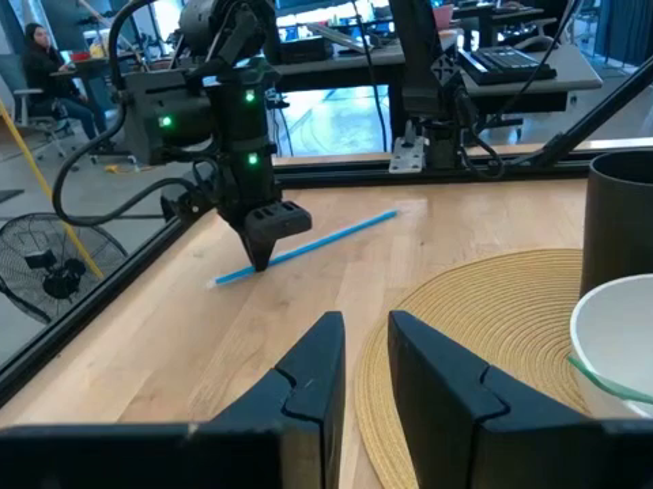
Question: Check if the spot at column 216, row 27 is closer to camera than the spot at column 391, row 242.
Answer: Yes.

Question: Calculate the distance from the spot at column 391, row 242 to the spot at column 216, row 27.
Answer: ~0.297 m.

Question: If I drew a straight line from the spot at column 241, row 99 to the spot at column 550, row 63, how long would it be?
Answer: ~0.902 m.

